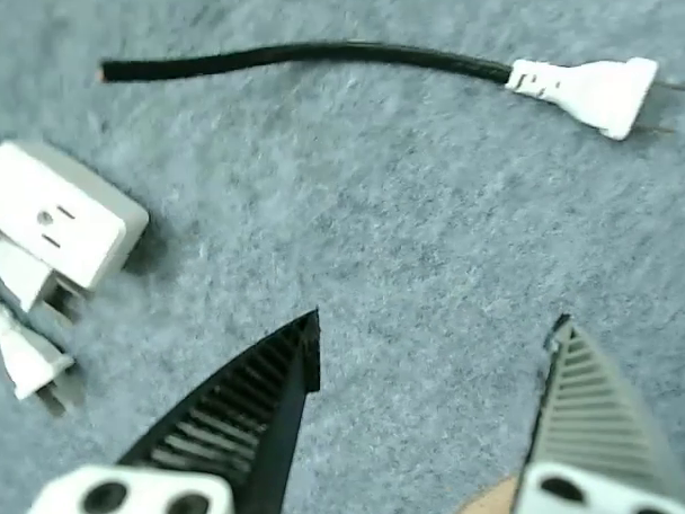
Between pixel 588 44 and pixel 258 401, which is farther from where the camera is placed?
pixel 588 44

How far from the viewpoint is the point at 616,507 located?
2.71 inches

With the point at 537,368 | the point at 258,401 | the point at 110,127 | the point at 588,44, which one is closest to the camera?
the point at 258,401

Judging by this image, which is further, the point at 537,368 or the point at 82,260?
the point at 537,368

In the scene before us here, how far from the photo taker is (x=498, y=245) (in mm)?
182

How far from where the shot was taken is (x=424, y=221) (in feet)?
0.593

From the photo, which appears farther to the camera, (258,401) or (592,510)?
(258,401)

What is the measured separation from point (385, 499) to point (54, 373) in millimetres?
148

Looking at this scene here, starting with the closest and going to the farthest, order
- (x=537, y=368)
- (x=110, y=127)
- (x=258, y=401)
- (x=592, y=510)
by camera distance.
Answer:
1. (x=592, y=510)
2. (x=258, y=401)
3. (x=110, y=127)
4. (x=537, y=368)

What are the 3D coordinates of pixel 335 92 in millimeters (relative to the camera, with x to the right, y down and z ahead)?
(-2, -54, 167)

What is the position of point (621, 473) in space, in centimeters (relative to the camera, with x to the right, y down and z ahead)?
(4.2, 3.3, 7.6)

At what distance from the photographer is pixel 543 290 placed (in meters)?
0.187

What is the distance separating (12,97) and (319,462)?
183 millimetres

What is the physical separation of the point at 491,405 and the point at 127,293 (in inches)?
5.94

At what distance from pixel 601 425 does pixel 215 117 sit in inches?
5.67

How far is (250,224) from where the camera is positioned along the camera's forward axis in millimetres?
186

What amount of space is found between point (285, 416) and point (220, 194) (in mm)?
104

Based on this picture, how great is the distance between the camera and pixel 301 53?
6.37 inches

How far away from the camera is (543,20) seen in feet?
0.510

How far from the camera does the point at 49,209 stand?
0.554ft

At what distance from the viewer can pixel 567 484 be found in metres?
0.074

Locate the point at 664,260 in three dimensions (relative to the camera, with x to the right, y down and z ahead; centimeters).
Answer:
(11.4, 0.1, 18.0)

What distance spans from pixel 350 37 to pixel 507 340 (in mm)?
123
